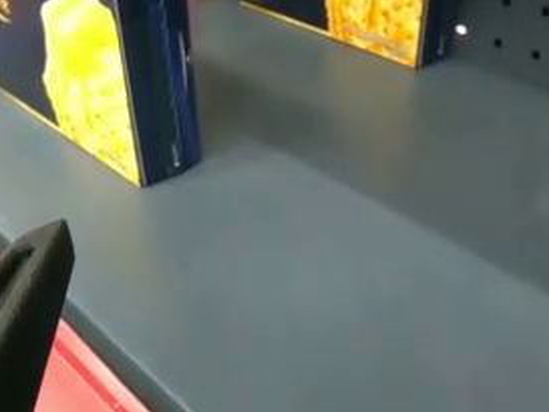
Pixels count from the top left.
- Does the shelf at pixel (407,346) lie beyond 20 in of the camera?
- No
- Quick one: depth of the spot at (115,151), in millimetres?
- 291 mm
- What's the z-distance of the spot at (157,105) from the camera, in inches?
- 10.7 in
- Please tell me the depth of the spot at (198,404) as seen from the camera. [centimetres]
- 20.1 cm
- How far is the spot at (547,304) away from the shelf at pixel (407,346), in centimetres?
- 5.9 cm
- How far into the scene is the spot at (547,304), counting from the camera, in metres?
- 0.240 m
